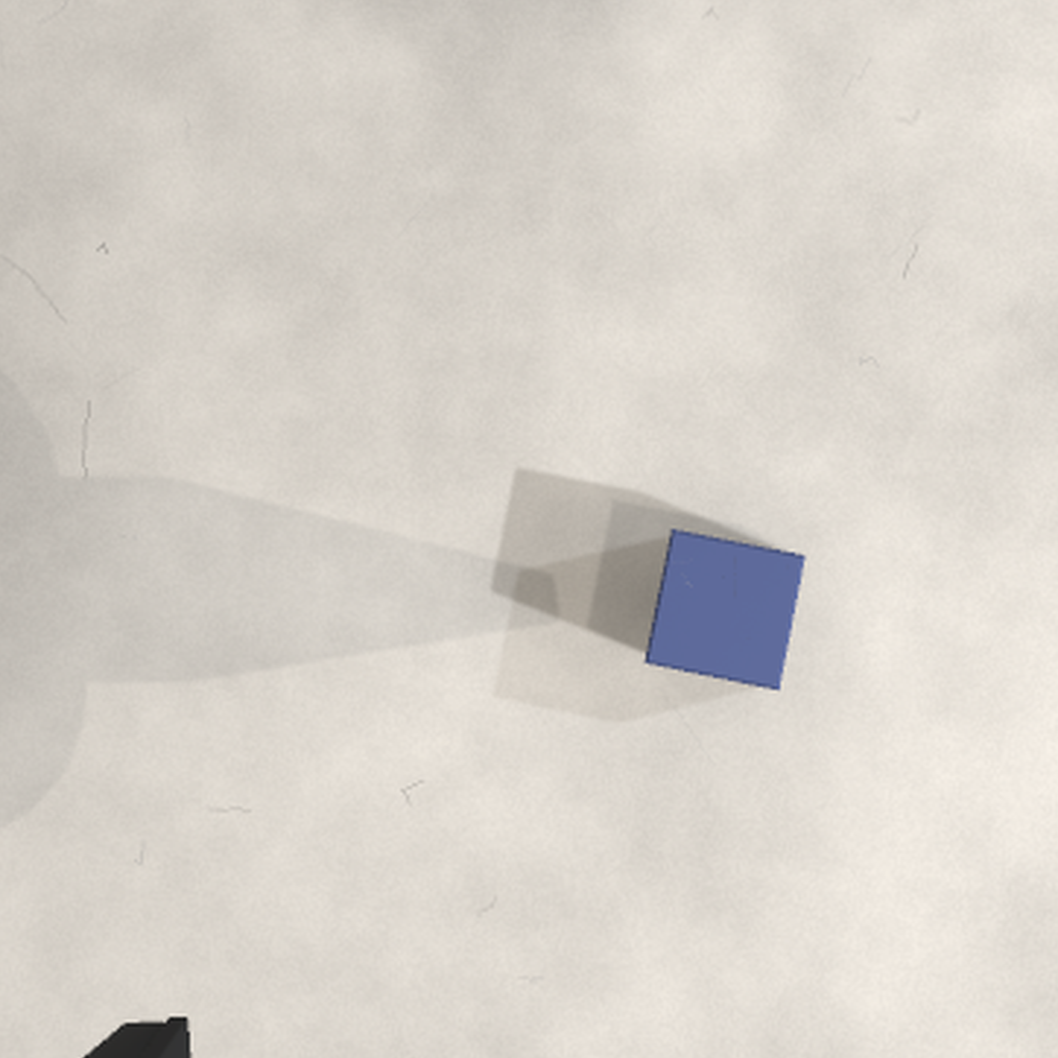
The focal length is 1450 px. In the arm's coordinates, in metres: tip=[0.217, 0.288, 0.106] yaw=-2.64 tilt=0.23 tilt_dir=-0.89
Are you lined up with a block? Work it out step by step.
Block: pixel (726, 609)
Where the gripper would land: (743, 797)
Offset right in the picture: about -0.003 m
Offset up in the picture: about 0.039 m
Picture right, in the arm's axes = (cos(yaw), sin(yaw)) = (cos(-2.64), sin(-2.64)) = (-0.877, -0.481)
Picture up, in the arm's axes = (-sin(yaw), cos(yaw)) = (0.481, -0.877)
Move = offset right * picture right + offset up * picture up = -0.003 * (-0.877, -0.481) + 0.039 * (0.481, -0.877) = (0.021, -0.033) m
Target = tip + move = (0.217, 0.288) + (0.021, -0.033) = (0.238, 0.255) m
Length of the move = sqrt(0.021^2 + (-0.033)^2) = 0.039 m
Lined up (within 0.02 m)? 0.039 >= 0.02, so no
